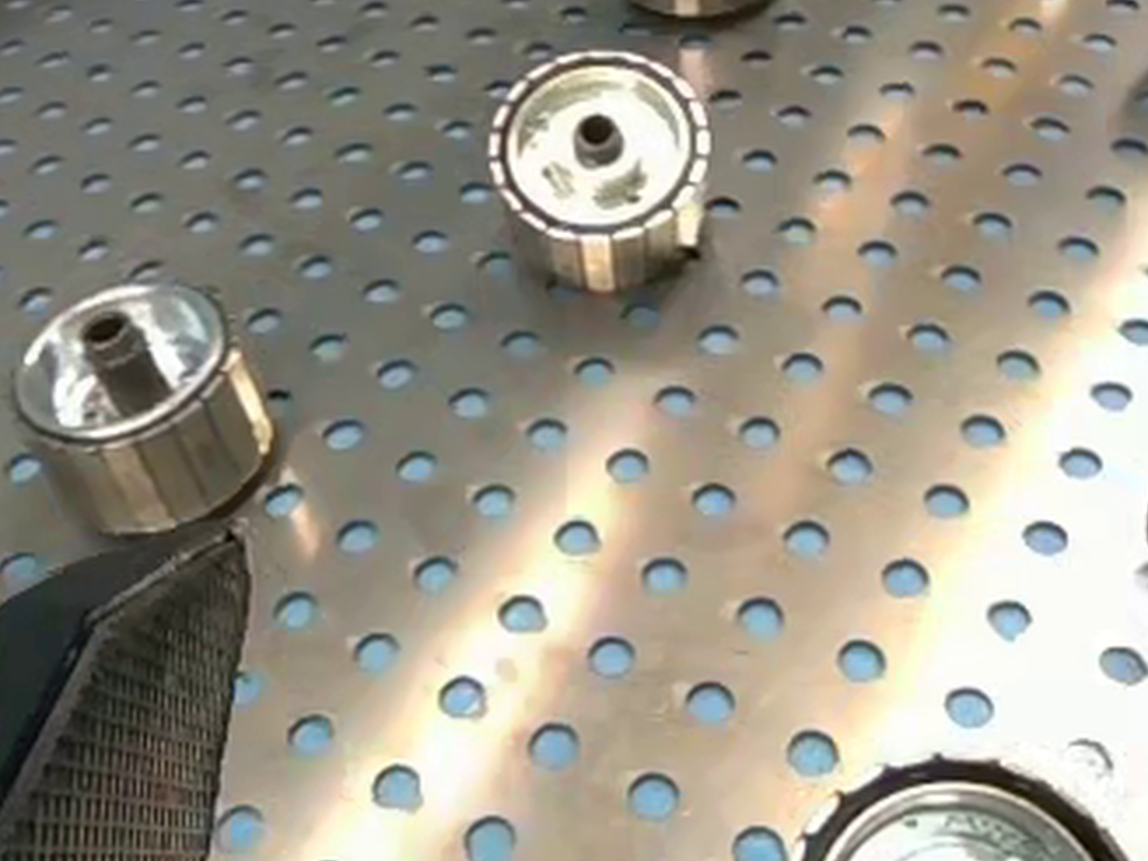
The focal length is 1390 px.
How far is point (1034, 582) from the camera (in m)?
0.23
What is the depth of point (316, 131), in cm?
33.9
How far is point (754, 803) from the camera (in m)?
0.20
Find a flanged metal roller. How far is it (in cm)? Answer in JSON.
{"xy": [603, 141], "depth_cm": 27.5}
